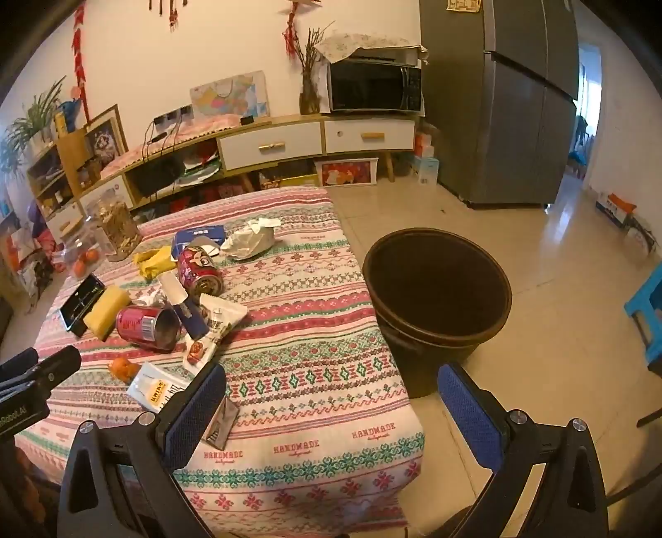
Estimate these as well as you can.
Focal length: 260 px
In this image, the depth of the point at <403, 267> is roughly 499 mm.
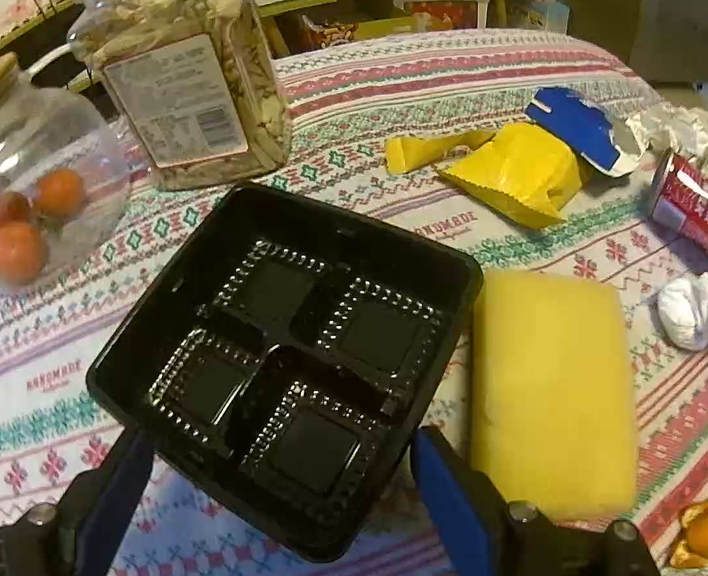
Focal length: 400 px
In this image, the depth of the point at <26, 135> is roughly 155 mm.
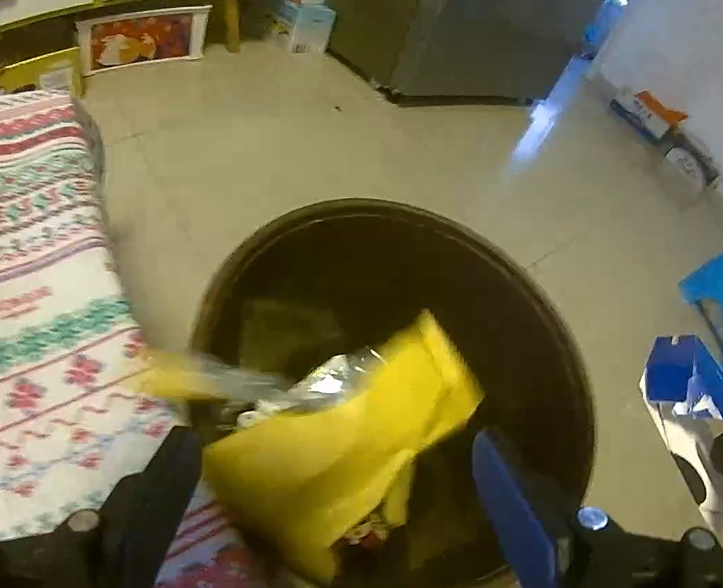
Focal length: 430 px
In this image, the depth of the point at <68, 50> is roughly 612 mm.
